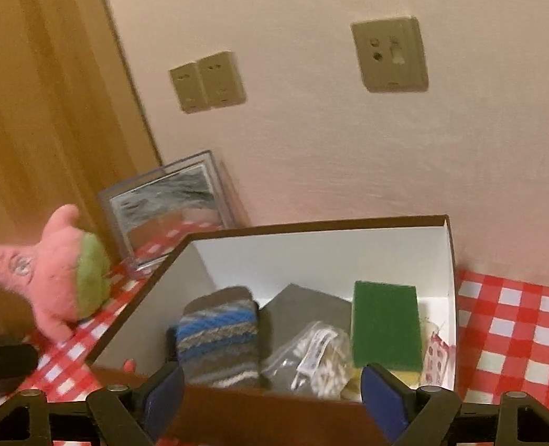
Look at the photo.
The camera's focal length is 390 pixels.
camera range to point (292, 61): 51.3 cm
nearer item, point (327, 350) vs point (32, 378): point (327, 350)
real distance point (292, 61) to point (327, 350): 38.2 cm
